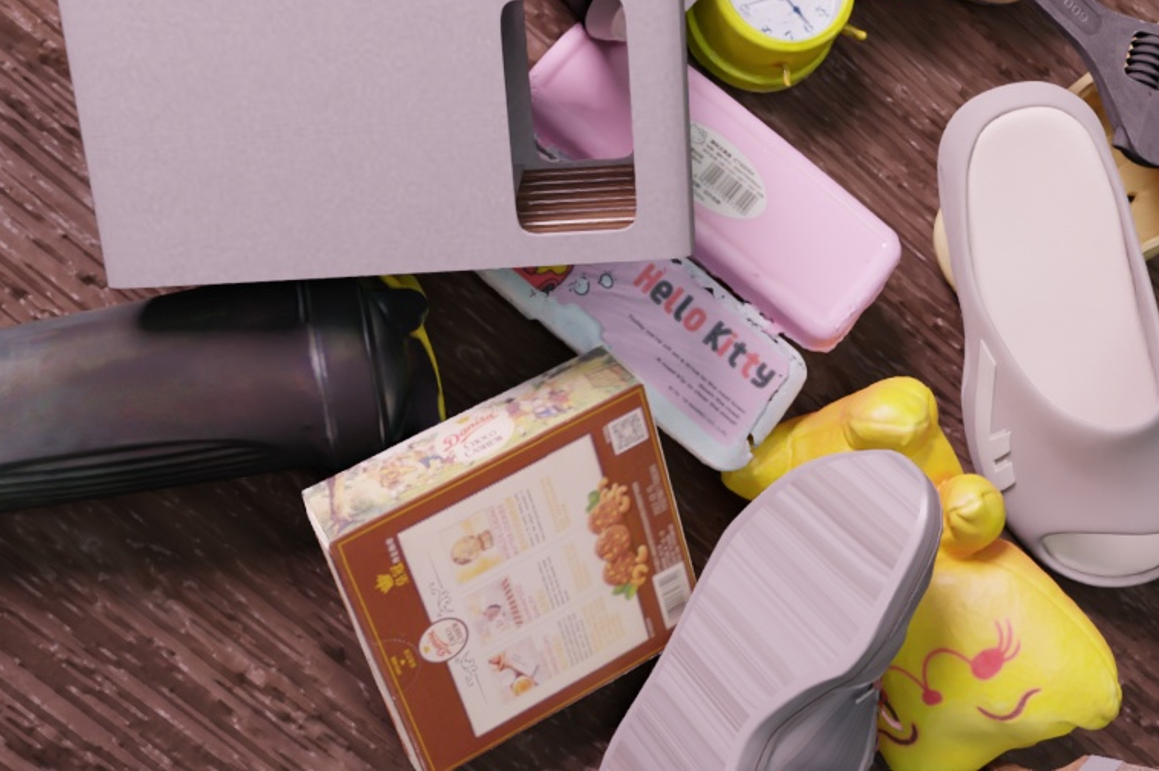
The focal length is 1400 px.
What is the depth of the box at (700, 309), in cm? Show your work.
Opposite edges: (533, 66), (853, 326)
Real span ≈ 19.7 cm
Apparent span = √((853 - 533)² + (326 - 66)²) = 412 px
Depth = focal length · real span / apparent span = 1400 · 19.7 / 412 = 66.9 cm
